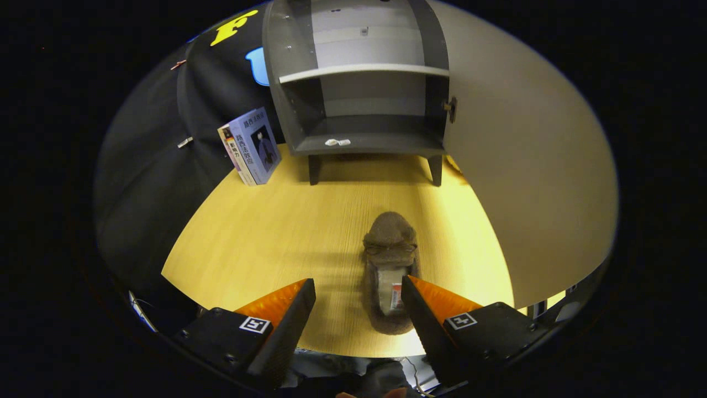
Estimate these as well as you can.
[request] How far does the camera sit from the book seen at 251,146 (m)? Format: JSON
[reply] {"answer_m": 0.444}
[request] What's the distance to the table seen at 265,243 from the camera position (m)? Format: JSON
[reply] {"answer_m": 0.356}
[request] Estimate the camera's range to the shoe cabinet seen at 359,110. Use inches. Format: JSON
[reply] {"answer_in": 22.6}
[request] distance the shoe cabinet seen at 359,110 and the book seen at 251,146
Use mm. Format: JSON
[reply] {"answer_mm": 396}
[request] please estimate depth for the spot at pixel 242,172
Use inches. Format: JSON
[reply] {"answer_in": 19.1}
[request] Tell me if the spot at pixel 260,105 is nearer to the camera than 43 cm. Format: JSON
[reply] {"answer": false}
